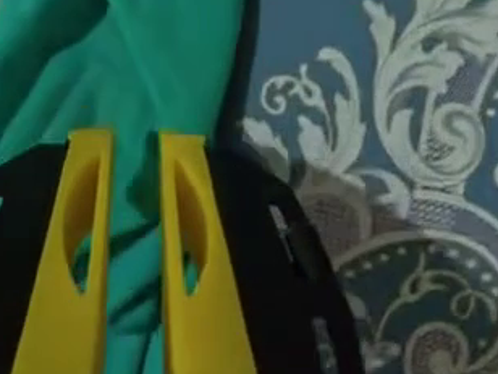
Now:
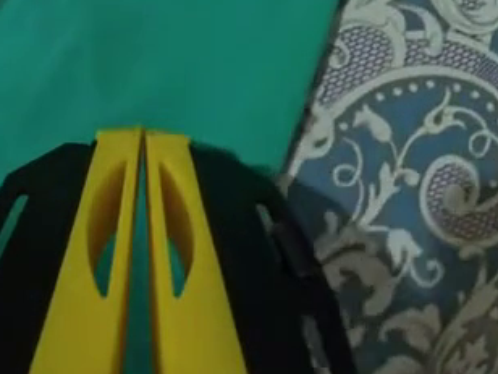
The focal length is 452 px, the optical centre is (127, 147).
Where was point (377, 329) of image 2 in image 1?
out of view
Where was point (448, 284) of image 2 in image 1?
out of view
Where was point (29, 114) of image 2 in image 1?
hidden
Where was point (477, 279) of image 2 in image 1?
out of view
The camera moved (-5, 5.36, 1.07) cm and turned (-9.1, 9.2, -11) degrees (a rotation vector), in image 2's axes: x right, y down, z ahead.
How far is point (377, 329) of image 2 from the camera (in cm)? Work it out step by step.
Same point in image 1: out of view, so can't triangulate
Estimated depth: about 15.5 cm
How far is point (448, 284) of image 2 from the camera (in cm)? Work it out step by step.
Same point in image 1: out of view, so can't triangulate
Estimated depth: about 14.5 cm
